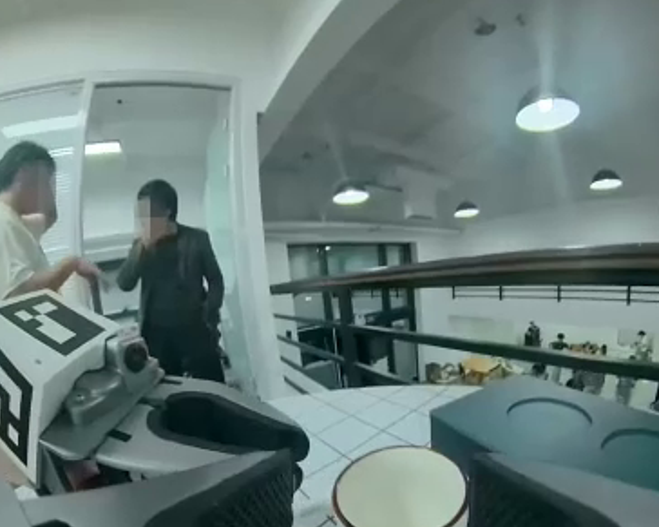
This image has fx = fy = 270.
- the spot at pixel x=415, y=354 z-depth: 6.55 m.
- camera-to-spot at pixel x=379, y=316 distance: 6.19 m.
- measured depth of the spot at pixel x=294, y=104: 1.73 m.
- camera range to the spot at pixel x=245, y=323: 1.67 m.
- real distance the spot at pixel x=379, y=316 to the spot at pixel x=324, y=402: 5.96 m.
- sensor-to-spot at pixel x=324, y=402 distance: 0.42 m.
